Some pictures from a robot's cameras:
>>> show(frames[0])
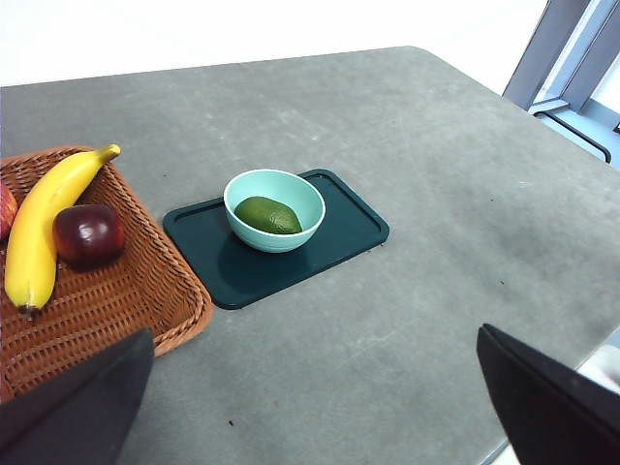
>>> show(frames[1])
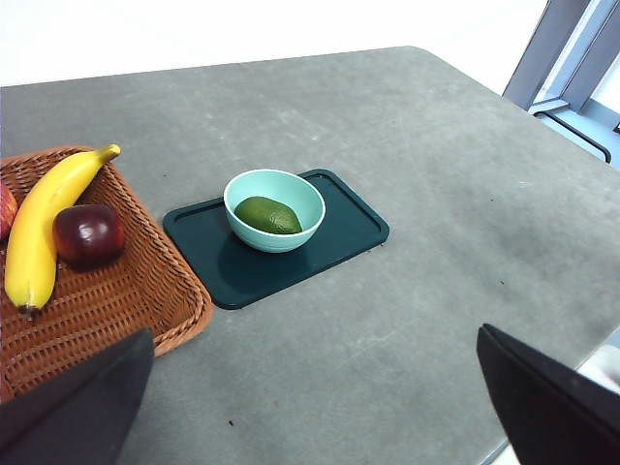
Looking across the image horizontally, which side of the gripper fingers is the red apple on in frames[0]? Left.
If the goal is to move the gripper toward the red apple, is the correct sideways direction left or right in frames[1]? Left.
